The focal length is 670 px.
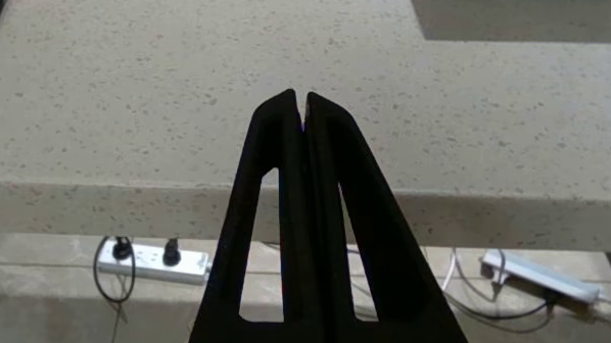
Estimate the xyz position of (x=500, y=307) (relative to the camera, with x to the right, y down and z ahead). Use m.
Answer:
(0.384, 0.270, 1.358)

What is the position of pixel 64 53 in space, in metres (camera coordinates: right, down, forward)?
(-0.146, -0.072, 0.385)

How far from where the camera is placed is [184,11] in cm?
43.3

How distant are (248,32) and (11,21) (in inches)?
6.06

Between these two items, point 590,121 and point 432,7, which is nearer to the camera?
point 590,121

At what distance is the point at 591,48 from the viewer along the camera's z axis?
17.17 inches

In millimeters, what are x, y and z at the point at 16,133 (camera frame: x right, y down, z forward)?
(-150, -20, 328)

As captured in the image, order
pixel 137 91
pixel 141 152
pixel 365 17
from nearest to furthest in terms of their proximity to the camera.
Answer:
pixel 141 152, pixel 137 91, pixel 365 17

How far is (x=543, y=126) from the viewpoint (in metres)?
0.373

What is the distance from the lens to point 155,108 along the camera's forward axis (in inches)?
13.98

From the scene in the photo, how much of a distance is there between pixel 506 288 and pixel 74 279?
2.939 ft

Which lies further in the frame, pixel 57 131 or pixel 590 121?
pixel 590 121

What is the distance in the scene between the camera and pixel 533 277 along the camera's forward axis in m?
1.405

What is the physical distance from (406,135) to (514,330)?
1081 mm

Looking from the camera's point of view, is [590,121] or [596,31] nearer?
[590,121]

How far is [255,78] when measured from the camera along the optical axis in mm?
385

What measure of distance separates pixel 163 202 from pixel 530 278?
1227 millimetres

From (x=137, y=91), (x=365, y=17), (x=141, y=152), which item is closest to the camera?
(x=141, y=152)

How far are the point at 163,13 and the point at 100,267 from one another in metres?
1.060

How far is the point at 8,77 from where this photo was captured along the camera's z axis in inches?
14.26

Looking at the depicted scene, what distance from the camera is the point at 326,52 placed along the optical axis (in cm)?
41.1

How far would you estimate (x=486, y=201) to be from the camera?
330 millimetres

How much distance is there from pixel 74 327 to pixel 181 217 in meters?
1.084
